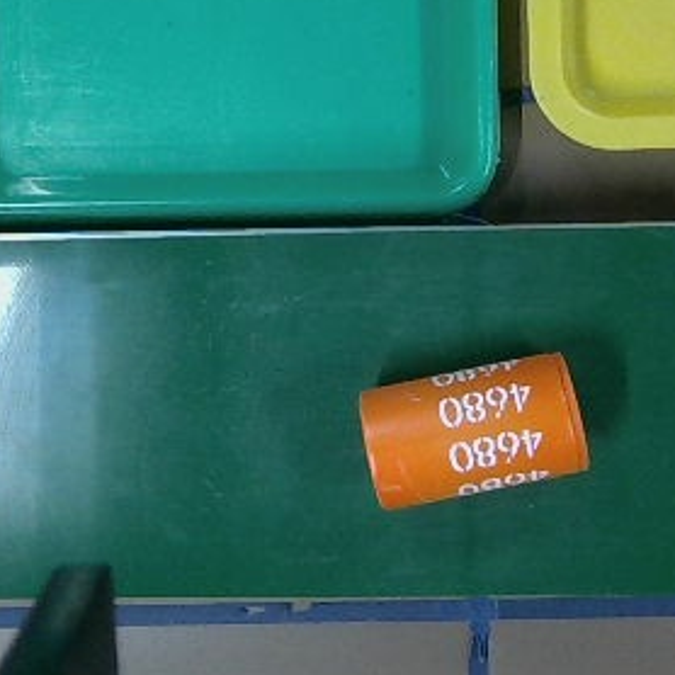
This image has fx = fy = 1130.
Not the length, the width: how wide is the orange cylinder at pixel [498, 426]? No need to be exact. Answer: 0.05 m
What's the z-distance of the orange cylinder at pixel [498, 426] from the camera? No need to be exact. Answer: 0.43 m
Can u tell how long the orange cylinder at pixel [498, 426] is
No need to be exact. Answer: 0.08 m
